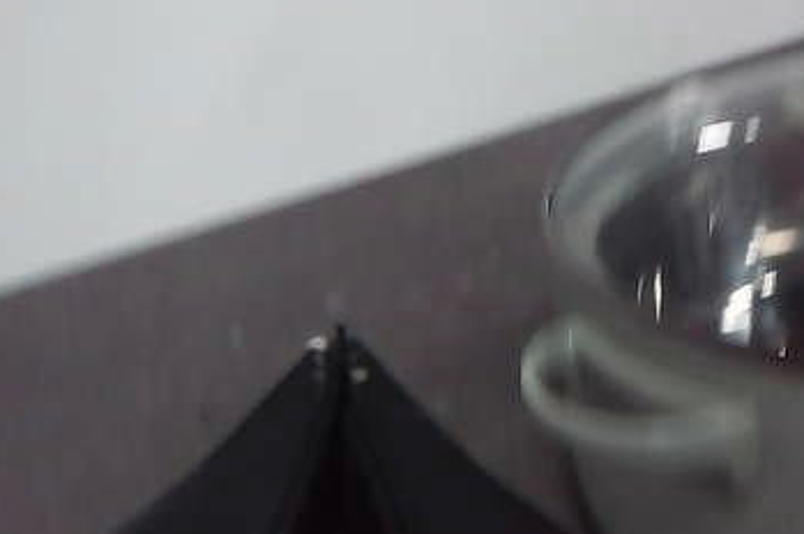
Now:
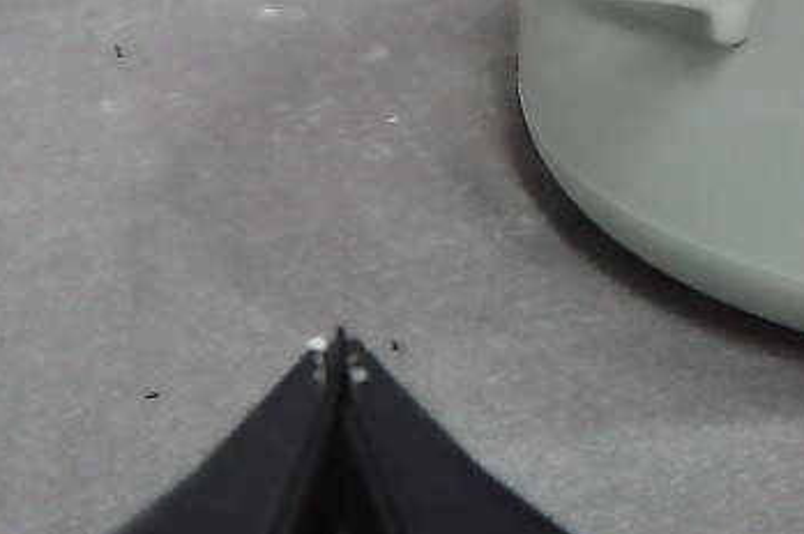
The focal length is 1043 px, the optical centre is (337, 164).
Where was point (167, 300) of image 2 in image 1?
out of view
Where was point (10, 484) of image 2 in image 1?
out of view
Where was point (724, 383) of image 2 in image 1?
out of view
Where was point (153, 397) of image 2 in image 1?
out of view
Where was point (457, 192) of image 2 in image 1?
out of view
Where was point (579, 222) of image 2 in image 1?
out of view
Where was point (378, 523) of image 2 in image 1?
on the gripper
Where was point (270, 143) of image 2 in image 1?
hidden
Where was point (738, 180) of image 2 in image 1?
out of view
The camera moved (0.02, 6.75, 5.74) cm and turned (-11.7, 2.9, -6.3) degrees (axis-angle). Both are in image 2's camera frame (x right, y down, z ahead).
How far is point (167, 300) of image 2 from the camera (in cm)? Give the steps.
In image 1: out of view, so can't triangulate
Depth by eye: about 34.5 cm
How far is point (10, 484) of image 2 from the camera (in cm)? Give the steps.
In image 1: out of view, so can't triangulate
Depth by eye: about 28.5 cm
